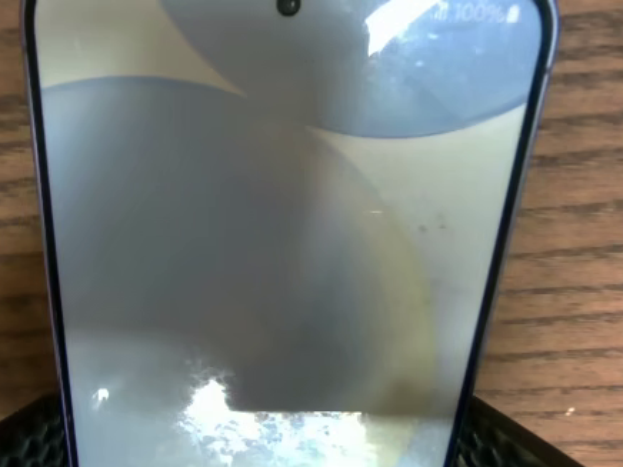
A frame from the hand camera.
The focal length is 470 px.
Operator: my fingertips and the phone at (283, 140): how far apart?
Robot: 5.8 centimeters
